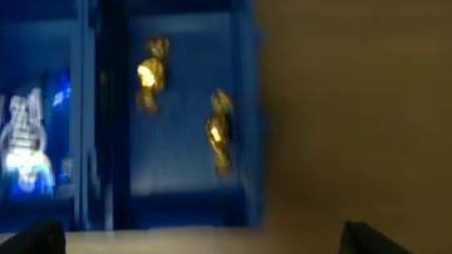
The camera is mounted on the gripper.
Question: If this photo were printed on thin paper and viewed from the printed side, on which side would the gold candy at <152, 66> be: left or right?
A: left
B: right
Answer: A

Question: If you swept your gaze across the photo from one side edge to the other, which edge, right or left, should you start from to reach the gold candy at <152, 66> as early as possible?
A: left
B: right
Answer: A

